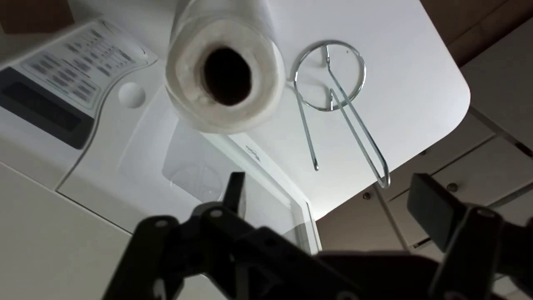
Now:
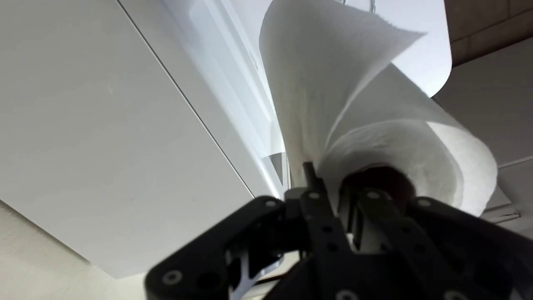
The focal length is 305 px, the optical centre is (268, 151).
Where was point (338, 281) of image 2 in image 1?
on the gripper
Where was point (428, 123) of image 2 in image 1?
moved
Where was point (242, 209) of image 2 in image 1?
on the gripper
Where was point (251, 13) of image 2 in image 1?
hidden
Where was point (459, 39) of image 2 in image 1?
[468, 29]
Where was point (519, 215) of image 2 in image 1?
out of view
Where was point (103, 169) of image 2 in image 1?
out of view
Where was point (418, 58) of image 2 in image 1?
[428, 93]
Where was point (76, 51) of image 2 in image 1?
[52, 252]
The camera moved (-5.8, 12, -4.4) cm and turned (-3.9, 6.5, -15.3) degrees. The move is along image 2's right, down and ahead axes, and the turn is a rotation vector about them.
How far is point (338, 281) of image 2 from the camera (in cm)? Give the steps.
Match in image 1: it moves with the camera, so can't triangulate
Depth ≈ 7.3 cm
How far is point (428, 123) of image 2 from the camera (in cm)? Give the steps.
Match in image 1: it moved, so can't triangulate
Depth ≈ 13.0 cm
